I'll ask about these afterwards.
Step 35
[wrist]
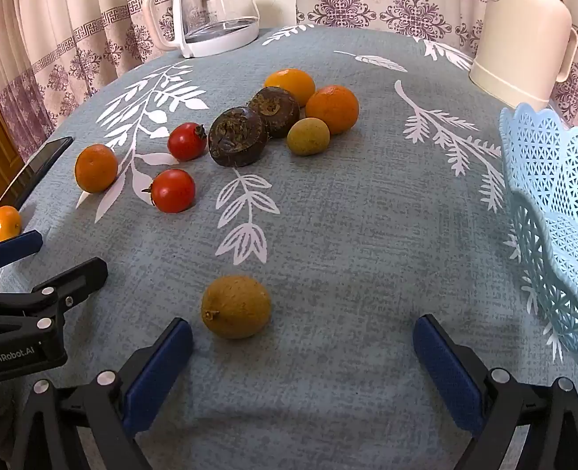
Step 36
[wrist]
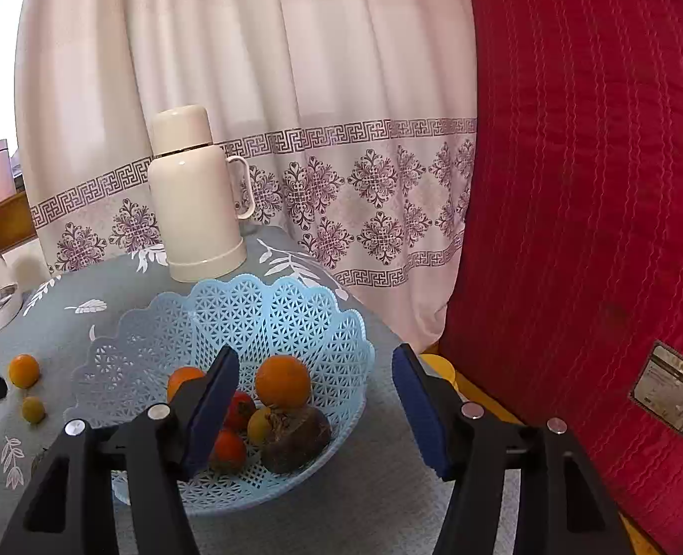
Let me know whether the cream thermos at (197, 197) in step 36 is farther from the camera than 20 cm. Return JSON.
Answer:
{"value": true}
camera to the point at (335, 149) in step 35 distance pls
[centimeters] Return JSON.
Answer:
{"value_cm": 17.8}
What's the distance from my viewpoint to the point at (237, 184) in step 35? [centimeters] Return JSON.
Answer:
{"value_cm": 16.5}
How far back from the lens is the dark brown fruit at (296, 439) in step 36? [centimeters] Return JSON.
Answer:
{"value_cm": 13.2}
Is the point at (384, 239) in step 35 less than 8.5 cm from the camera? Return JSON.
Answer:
{"value": false}
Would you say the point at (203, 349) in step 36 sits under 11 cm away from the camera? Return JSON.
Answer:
{"value": false}
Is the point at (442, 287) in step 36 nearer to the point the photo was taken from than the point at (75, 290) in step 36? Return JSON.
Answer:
{"value": false}
